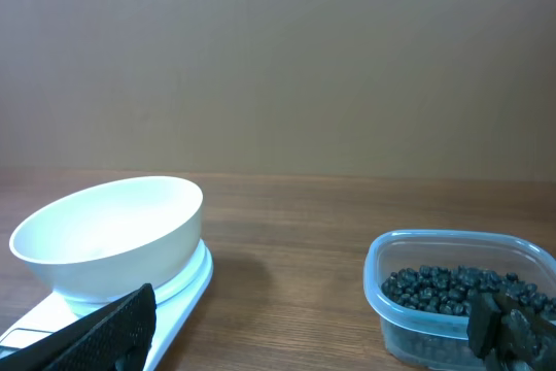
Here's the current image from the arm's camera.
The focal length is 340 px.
Along the tool axis, the white bowl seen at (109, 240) sits beyond the tool tip by 25.2 centimetres.
Along the tool axis, the scale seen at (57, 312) sits beyond the tool tip by 16.5 centimetres.
In the wrist camera frame, the gripper points at the scale by going down.
